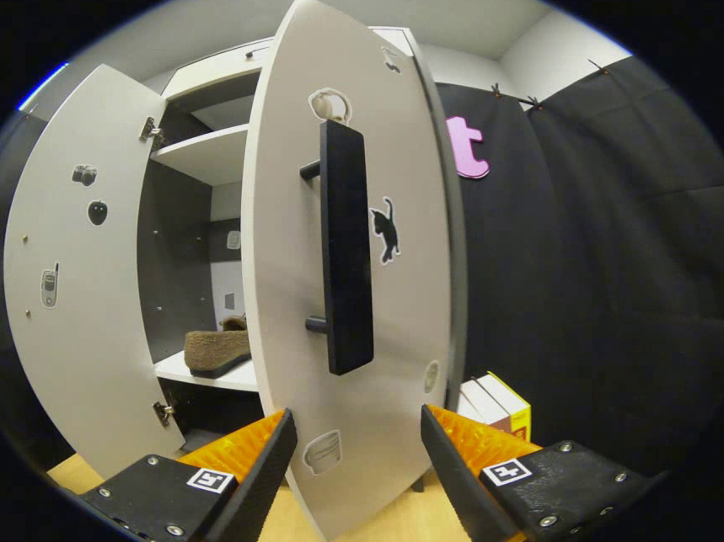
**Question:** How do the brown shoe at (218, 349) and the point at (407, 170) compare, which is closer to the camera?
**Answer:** point at (407, 170)

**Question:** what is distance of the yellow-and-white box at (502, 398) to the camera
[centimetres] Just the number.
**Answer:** 37

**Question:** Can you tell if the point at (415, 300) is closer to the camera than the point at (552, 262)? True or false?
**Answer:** true

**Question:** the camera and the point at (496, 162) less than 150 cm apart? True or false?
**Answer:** true

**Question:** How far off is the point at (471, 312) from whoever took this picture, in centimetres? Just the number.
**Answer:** 75

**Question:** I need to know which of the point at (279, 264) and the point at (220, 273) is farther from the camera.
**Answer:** point at (220, 273)

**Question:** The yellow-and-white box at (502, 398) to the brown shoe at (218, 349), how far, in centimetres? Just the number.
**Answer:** 48

